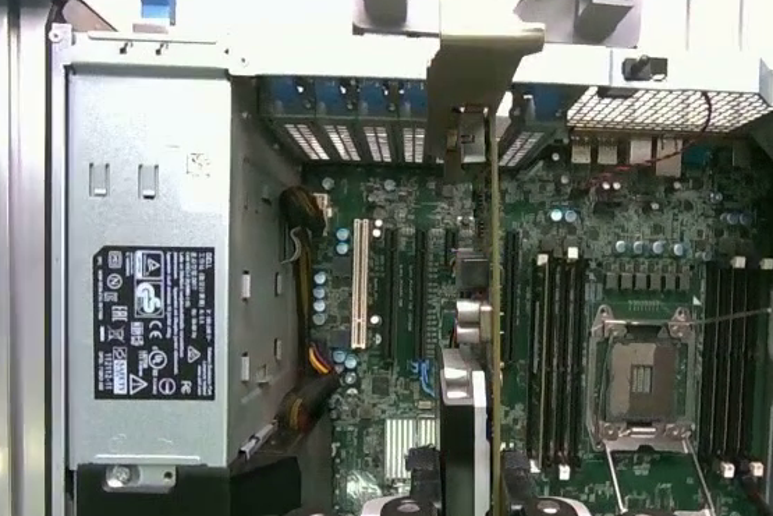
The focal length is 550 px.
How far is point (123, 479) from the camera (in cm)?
23.3
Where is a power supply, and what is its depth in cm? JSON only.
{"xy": [146, 320], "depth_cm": 22.9}
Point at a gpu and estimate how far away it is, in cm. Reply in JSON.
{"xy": [463, 430], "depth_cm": 13.2}
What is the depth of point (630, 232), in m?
0.38
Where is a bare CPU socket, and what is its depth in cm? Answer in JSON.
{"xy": [642, 375], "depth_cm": 38.6}
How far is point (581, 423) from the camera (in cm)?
38.6
